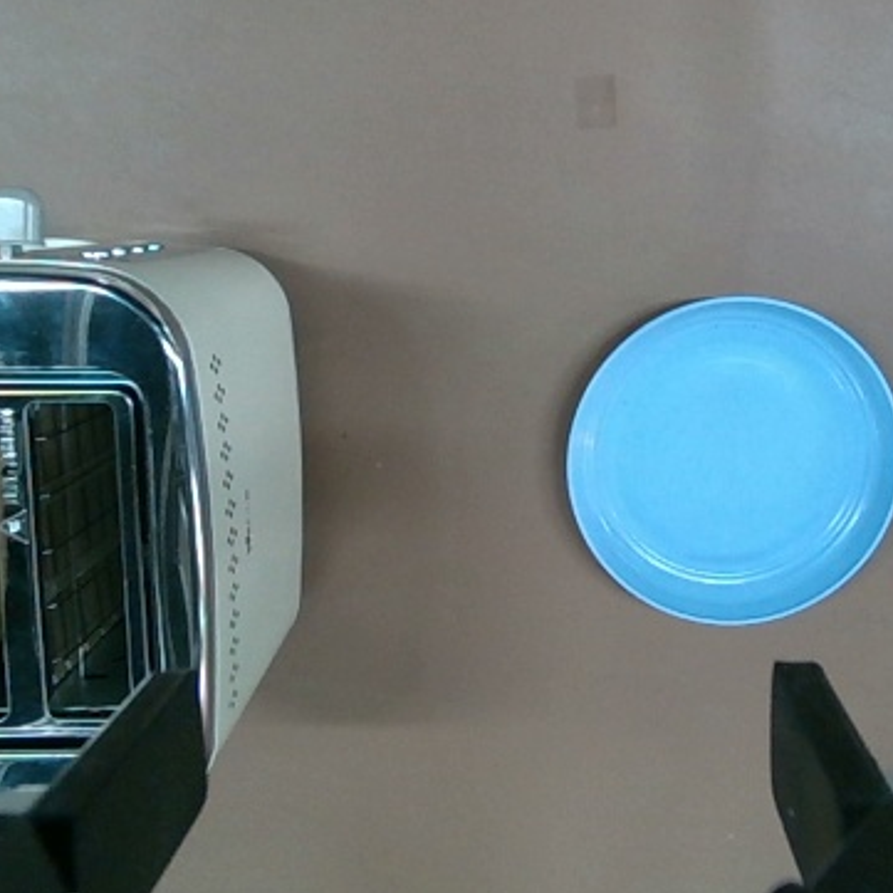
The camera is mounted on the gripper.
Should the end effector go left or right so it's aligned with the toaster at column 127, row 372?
left

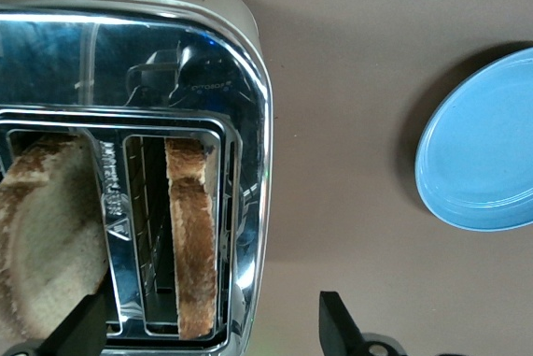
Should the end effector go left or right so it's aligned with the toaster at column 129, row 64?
left

